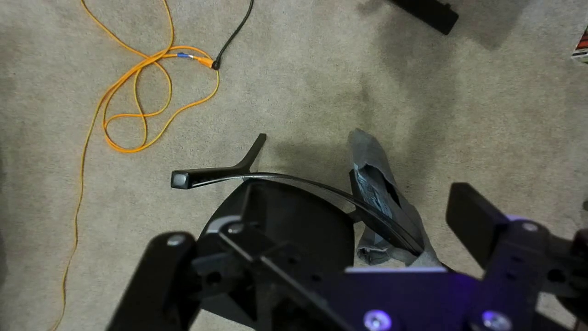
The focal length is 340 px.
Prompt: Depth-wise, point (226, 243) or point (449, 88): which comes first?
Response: Point (226, 243)

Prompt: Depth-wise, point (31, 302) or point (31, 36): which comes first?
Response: Point (31, 36)

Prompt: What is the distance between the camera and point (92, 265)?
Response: 1.48 m

